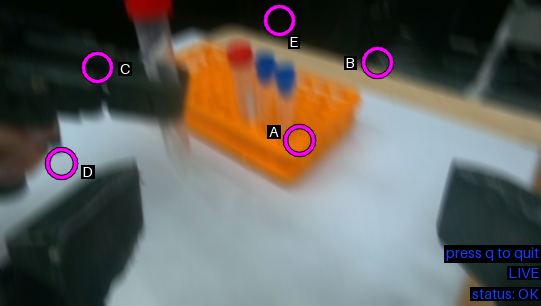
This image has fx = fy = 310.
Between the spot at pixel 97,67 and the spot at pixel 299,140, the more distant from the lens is the spot at pixel 299,140.
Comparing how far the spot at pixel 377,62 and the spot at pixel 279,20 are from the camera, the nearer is the spot at pixel 279,20.
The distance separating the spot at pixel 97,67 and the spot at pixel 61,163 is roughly 21cm.
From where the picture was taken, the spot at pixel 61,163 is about 33cm away.
